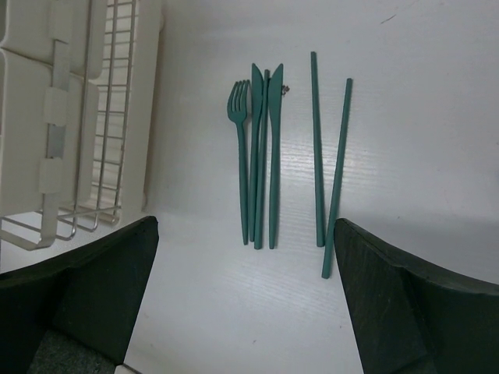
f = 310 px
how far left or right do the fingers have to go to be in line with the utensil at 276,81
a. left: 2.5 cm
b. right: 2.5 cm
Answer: b.
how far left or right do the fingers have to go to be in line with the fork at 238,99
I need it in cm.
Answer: Left: 1.5 cm.
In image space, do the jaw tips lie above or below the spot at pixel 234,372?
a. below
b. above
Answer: b.
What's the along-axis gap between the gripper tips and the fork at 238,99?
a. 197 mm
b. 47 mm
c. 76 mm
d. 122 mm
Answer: a.
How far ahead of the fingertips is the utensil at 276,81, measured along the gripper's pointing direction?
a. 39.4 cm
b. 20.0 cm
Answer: b.
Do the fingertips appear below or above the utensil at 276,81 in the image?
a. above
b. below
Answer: b.
